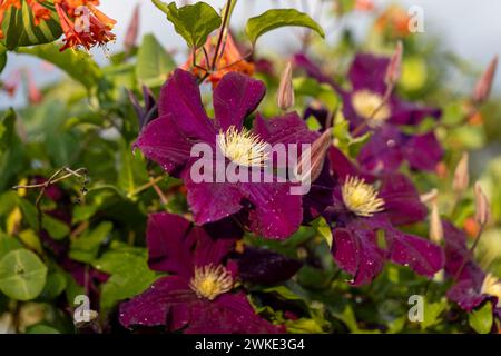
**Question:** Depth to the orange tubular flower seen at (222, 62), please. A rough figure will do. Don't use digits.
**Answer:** eight hundred forty-four millimetres

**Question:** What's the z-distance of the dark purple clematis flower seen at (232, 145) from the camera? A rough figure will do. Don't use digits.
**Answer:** seven hundred seventy-three millimetres

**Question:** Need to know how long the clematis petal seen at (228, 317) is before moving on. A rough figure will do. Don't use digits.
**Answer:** sixty-one millimetres

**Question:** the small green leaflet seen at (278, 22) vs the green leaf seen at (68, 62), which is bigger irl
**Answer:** the green leaf

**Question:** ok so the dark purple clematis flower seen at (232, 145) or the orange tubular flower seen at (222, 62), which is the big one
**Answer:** the dark purple clematis flower

